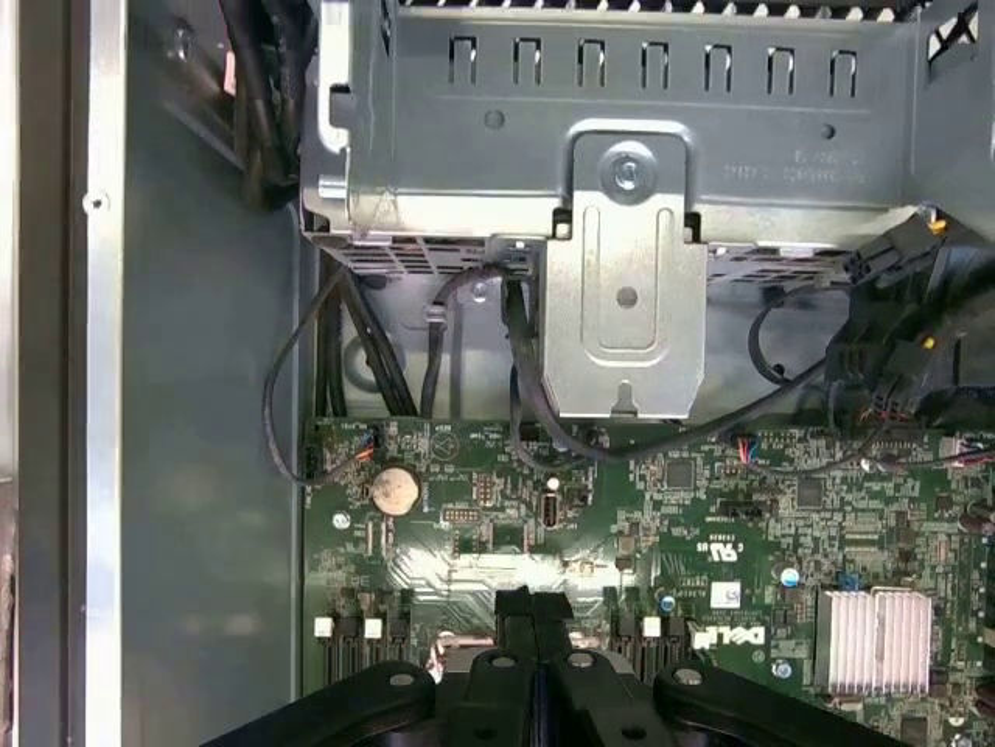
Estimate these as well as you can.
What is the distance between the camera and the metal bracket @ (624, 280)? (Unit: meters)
0.185 m.
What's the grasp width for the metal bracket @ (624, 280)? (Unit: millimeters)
Best guess: 49 mm.
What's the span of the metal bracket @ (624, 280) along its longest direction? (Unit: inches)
I'd guess 3.3 in.
